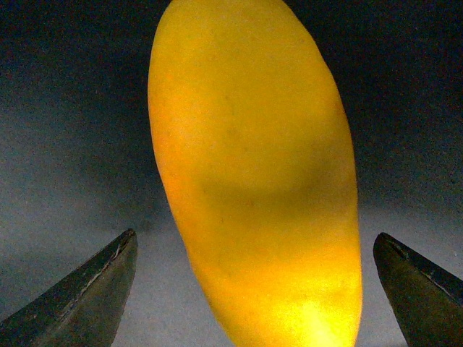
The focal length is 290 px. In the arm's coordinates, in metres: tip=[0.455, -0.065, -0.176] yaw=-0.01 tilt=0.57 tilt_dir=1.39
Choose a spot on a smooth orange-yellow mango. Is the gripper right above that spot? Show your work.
Smooth orange-yellow mango: at (253, 181)
Going straight down, the gripper lands at: (254, 241)
Error right in the image: about -0.007 m
Error up in the image: about 0.021 m
Image right, in the arm's axes = (cos(yaw), sin(yaw)) = (cos(-0.01), sin(-0.01)) = (1.000, -0.010)
Image up, in the arm's axes = (-sin(yaw), cos(yaw)) = (0.010, 1.000)
Move = error right * image right + error up * image up = -0.007 * (1.000, -0.010) + 0.021 * (0.010, 1.000) = (-0.007, 0.021) m
New position = tip + move = (0.455, -0.065) + (-0.007, 0.021) = (0.448, -0.044) m
Distance to move = sqrt((-0.007)^2 + 0.021^2) = 0.022 m
Lined up (within 0.02 m)? 0.022 >= 0.02, so no
